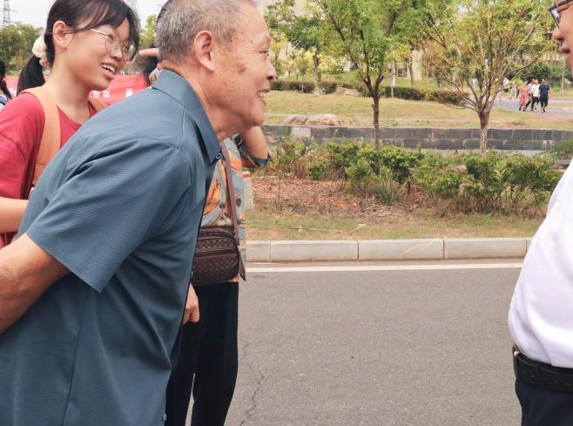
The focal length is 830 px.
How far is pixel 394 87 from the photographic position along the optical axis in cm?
3311

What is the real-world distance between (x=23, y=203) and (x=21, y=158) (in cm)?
16

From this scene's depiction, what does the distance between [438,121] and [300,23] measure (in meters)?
12.4

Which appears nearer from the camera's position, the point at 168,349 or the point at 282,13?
the point at 168,349

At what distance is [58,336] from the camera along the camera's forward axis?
1.64 meters

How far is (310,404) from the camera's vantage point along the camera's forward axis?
13.6 ft

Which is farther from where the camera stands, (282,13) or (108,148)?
(282,13)

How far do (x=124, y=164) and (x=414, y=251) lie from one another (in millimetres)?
6097

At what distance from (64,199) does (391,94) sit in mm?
30134

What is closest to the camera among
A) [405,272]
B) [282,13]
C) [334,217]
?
[405,272]

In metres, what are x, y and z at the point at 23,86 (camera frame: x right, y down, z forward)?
(-0.89, -0.43, 2.89)

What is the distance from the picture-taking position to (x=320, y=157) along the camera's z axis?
10276 mm

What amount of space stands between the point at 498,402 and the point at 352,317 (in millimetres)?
1566

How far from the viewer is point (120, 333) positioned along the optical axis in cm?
166

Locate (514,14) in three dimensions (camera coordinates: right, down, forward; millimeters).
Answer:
(3024, -2636, 10770)

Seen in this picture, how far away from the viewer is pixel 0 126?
7.60 ft

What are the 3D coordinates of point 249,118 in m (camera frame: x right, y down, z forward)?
(-0.08, -0.21, 1.87)

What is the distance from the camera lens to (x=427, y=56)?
12.7 metres

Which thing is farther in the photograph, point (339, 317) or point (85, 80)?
point (339, 317)

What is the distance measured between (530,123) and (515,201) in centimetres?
1644

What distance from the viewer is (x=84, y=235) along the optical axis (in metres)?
1.54

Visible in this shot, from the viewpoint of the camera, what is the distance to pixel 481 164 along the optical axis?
8.67 metres

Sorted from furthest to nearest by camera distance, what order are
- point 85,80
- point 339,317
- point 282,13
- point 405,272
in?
point 282,13, point 405,272, point 339,317, point 85,80
